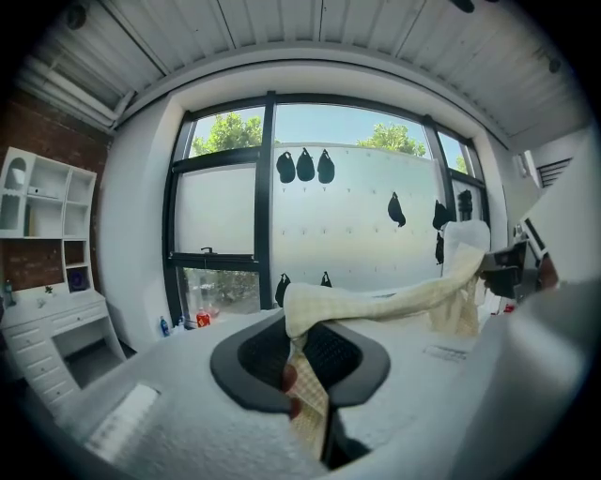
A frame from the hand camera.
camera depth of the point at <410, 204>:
1007 millimeters
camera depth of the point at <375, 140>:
1021 millimeters
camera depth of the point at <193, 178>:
1004 millimeters
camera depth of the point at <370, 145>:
1021 millimeters
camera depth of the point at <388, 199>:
1010 millimeters
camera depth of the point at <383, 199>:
1011 millimeters
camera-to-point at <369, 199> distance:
1014 millimeters
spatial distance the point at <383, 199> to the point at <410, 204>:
281 millimeters
